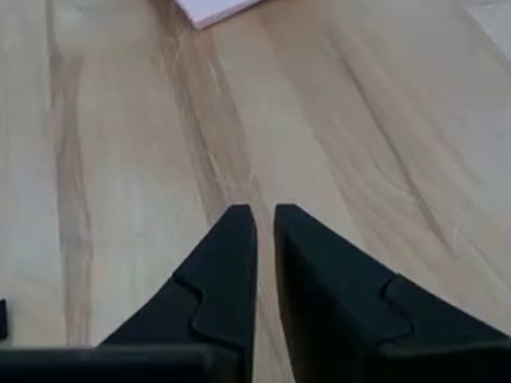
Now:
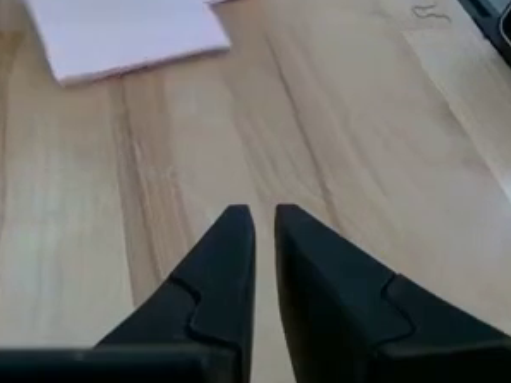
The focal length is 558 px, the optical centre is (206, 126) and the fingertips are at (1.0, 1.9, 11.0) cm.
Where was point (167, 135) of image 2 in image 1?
[241, 142]
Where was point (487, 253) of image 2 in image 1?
out of view
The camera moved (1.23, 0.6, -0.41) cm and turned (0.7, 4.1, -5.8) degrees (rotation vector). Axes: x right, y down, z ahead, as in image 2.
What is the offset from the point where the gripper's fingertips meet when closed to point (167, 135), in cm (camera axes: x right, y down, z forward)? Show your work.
Match in image 1: (241, 142)
Lens distortion: small
Corrected for the turn = (241, 142) rotated by (-0.7, -4.1, 5.8) degrees = (199, 150)
Disparity in x = 199 - 167 = 32 px
Pixels from centre = 199 - 206 = -7 px
Depth = (focal length * move right - pixels from centre * move ahead) / disparity = (558 * 1.23 - (-7) * (-0.41)) / 32 = (686.34 - 2.87) / 32 = 683.47 / 32 = 21.4 cm
Right of the camera = (x - centre x) * depth / focal length = (167 - 206) * 21.4 / 558 = -1.5 cm
Down from the camera = (y - centre y) * depth / focal length = (135 - 126) * 21.4 / 558 = 0.3 cm
Offset = (right, down, depth) - fingertips = (-1.5, 0.3, 21.4) - (1.0, 1.9, 11.0) = (-2.5, -1.6, 10.4) cm
Is that point where the fingertips would close? no
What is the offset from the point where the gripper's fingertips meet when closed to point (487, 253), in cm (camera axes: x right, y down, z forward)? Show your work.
Match in image 1: out of view, so can't triangulate
Depth by eye ≈ 18.9 cm
Right of the camera = (x - centre x) * depth / focal length = (487 - 206) * 18.9 / 558 = 9.5 cm
Down from the camera = (y - centre y) * depth / focal length = (253 - 126) * 18.9 / 558 = 4.3 cm
Offset = (right, down, depth) - fingertips = (9.5, 4.3, 18.9) - (1.0, 1.9, 11.0) = (8.5, 2.4, 7.9) cm
Is that point where the fingertips would close? no
